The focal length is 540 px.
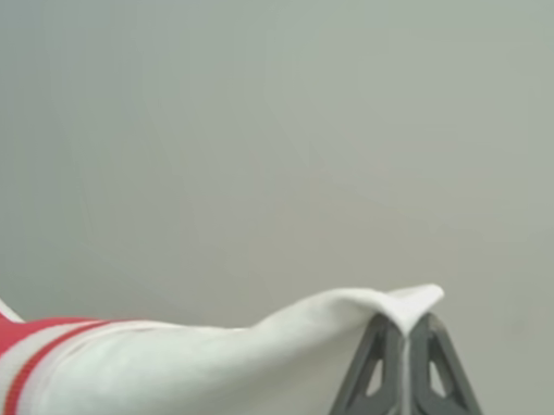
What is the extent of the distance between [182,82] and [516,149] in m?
0.301

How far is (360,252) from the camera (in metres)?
0.463

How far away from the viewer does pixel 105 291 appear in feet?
1.977

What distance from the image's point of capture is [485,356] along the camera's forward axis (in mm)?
412

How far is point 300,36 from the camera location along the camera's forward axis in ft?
1.519

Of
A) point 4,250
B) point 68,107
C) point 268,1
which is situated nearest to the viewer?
point 268,1

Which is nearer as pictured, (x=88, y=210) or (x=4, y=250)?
(x=88, y=210)

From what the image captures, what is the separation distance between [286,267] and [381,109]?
6.57 inches

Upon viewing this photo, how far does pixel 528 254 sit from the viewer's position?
0.378 m

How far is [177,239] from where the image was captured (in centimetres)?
55.1

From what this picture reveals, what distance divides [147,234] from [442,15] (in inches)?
13.53

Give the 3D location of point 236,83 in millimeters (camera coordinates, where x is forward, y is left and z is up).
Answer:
(496, 32, 106)

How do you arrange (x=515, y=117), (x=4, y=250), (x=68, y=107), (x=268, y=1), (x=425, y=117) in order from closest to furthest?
(x=515, y=117), (x=425, y=117), (x=268, y=1), (x=68, y=107), (x=4, y=250)

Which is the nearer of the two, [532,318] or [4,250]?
[532,318]

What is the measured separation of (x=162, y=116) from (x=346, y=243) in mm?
210

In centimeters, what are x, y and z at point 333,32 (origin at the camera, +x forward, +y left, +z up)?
(44.9, -4.7, 14.0)

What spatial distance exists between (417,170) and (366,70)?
0.295 feet

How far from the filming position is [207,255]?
0.538 m

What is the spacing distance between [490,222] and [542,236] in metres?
0.041

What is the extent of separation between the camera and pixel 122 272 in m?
0.588

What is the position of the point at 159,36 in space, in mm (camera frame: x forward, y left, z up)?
(526, 100, 149)

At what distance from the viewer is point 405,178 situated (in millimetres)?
433

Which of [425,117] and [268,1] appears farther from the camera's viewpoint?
[268,1]
